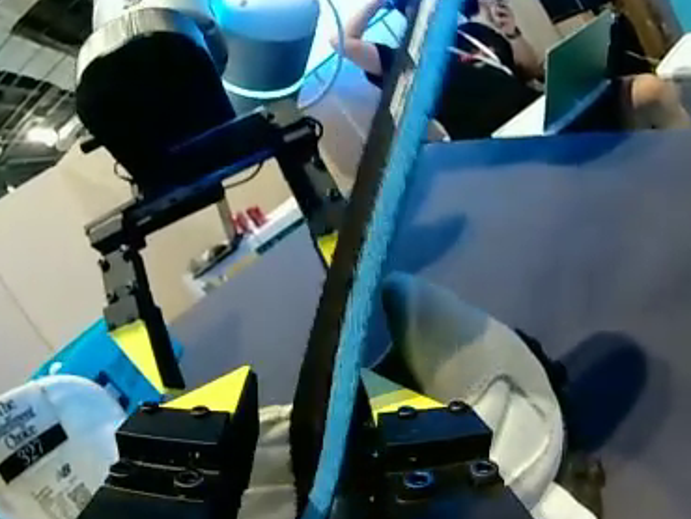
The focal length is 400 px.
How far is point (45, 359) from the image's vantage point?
5.906 ft

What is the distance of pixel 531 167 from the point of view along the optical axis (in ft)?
1.370

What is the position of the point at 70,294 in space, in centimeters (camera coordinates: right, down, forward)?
(-167.4, 25.6, 199.8)

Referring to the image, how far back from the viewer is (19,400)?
10.4cm

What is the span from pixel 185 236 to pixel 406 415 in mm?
2384

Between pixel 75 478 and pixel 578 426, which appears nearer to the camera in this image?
pixel 75 478

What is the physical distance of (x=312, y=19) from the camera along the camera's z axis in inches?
12.07

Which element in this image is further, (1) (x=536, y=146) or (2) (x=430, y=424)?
(1) (x=536, y=146)

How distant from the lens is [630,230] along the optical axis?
0.228 meters

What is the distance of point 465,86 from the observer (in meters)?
1.257

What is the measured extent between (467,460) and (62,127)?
709.1cm

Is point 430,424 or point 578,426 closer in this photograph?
point 430,424

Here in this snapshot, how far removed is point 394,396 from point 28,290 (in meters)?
2.552

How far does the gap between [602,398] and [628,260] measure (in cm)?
10.4

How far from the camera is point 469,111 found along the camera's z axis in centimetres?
128.1

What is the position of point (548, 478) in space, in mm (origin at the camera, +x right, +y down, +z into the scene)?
(69, 74, 105)

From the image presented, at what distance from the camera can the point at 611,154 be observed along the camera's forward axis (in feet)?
1.028

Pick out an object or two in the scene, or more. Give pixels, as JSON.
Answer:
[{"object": "insole", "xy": [374, 193]}]
